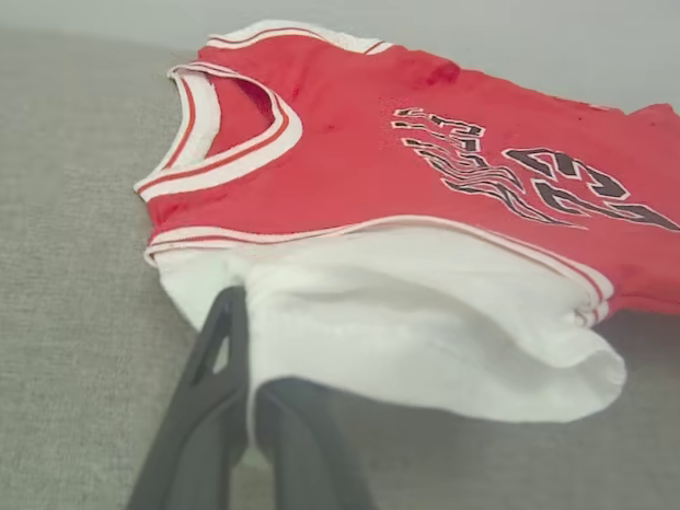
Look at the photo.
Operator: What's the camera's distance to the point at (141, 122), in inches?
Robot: 12.0
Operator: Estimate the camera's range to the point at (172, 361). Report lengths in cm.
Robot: 20.0
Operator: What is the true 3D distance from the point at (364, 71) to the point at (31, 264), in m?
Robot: 0.276
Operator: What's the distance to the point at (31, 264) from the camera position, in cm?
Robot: 21.2
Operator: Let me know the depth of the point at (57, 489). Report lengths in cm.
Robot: 15.9
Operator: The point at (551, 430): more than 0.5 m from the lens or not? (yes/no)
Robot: No
